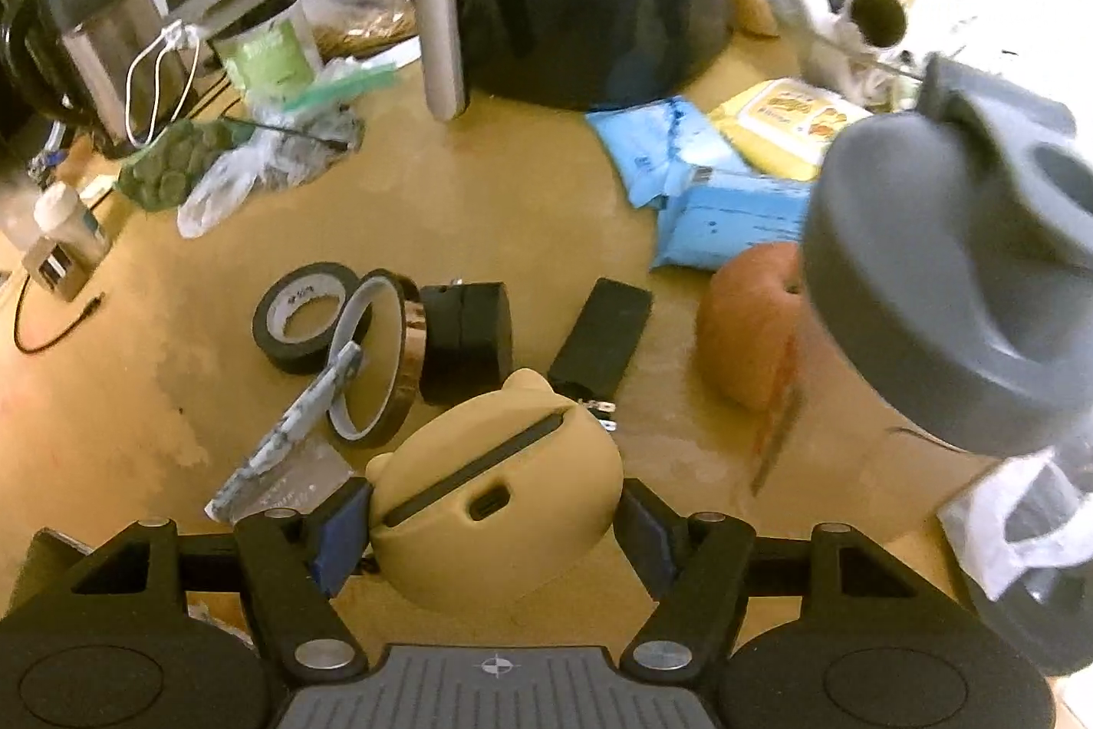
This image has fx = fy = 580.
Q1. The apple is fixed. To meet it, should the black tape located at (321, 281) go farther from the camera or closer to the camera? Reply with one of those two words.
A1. Closer.

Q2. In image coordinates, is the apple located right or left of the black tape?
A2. Right.

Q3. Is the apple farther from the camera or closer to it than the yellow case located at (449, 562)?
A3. Farther.

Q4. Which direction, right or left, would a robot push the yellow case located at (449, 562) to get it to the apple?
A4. Right.

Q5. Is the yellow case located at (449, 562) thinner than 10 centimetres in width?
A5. Yes.

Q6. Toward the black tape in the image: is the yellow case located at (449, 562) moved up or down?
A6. Up.

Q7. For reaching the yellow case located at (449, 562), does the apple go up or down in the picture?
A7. Down.

